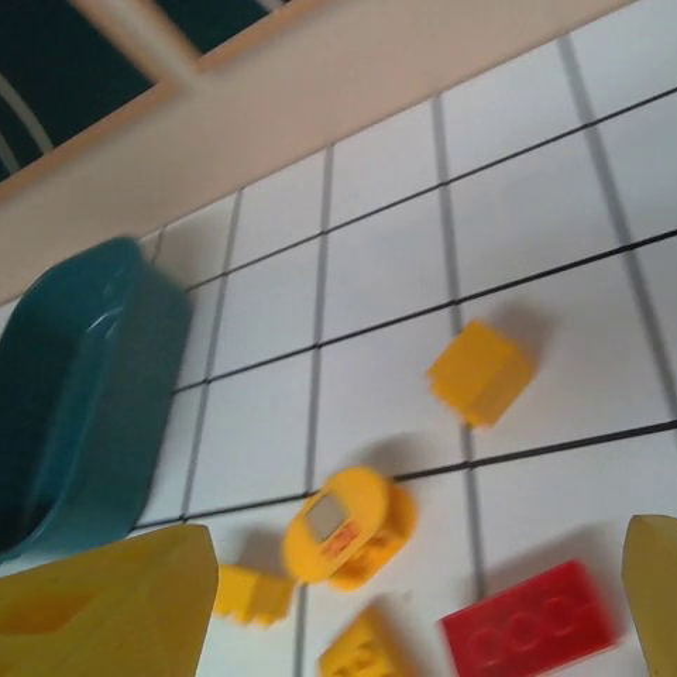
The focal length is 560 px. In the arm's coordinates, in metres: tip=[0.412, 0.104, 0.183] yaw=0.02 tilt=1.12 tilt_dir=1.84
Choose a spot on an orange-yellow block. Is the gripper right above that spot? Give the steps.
Orange-yellow block: at (366, 649)
Where the gripper would land: (604, 638)
Error right in the image: about -0.102 m
Error up in the image: about 0.002 m
Image right, in the arm's axes = (cos(yaw), sin(yaw)) = (cos(0.02), sin(0.02)) = (1.000, 0.020)
Image up, in the arm's axes = (-sin(yaw), cos(yaw)) = (-0.020, 1.000)
Move = error right * image right + error up * image up = -0.102 * (1.000, 0.020) + 0.002 * (-0.020, 1.000) = (-0.102, 0.000) m
New position = tip + move = (0.412, 0.104) + (-0.102, 0.000) = (0.310, 0.104) m
Length of the move = sqrt((-0.102)^2 + 0.000^2) = 0.102 m
Lined up (within 0.02 m)? 0.102 >= 0.02, so no
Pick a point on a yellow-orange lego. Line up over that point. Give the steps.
Yellow-orange lego: at (481, 373)
Where the gripper would land: (604, 638)
Error right in the image: about -0.032 m
Error up in the image: about 0.114 m
Image right, in the arm's axes = (cos(yaw), sin(yaw)) = (cos(0.02), sin(0.02)) = (1.000, 0.020)
Image up, in the arm's axes = (-sin(yaw), cos(yaw)) = (-0.020, 1.000)
Move = error right * image right + error up * image up = -0.032 * (1.000, 0.020) + 0.114 * (-0.020, 1.000) = (-0.034, 0.113) m
New position = tip + move = (0.412, 0.104) + (-0.034, 0.113) = (0.378, 0.217) m
Length of the move = sqrt((-0.034)^2 + 0.113^2) = 0.118 m
Lined up before the move (within 0.02 m)? 0.118 >= 0.02, so no
